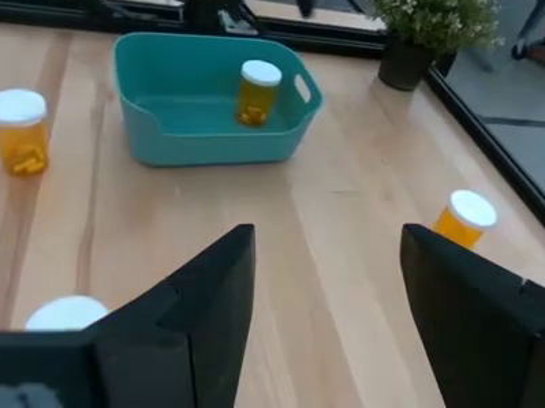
How far the fingers are from the teal bin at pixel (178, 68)? (in centimeters) Number only.
=> 43.3
What lateral correction lines the TCP up with the small amber bottle at pixel (260, 73)? (in centimeters) Number only. Use signs: + is right.
=> -3.9
remaining TCP advance to the small amber bottle at pixel (260, 73)? (in centimeters) Number only.
=> 39.3
